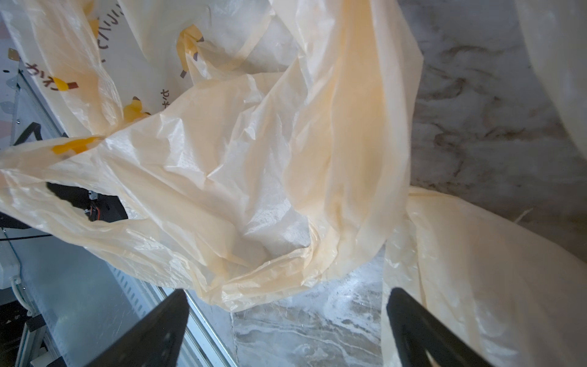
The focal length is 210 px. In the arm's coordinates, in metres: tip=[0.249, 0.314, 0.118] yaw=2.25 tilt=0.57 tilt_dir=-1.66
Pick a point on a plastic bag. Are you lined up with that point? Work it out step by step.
Plastic bag: pixel (257, 177)
Going straight down, the gripper lands at: (337, 234)
Offset right in the picture ≈ -0.058 m
Offset up in the picture ≈ 0.048 m
Picture right, in the arm's axes = (cos(yaw), sin(yaw)) = (cos(2.25), sin(2.25)) = (-0.628, 0.778)
Picture up, in the arm's axes = (-sin(yaw), cos(yaw)) = (-0.778, -0.628)
Move = offset right * picture right + offset up * picture up = -0.058 * (-0.628, 0.778) + 0.048 * (-0.778, -0.628) = (-0.001, -0.075) m
Goal = tip + move = (0.249, 0.314) + (-0.001, -0.075) = (0.248, 0.239) m
Length of the move = sqrt((-0.001)^2 + (-0.075)^2) = 0.075 m
Lined up (within 0.02 m)? 0.075 >= 0.02, so no
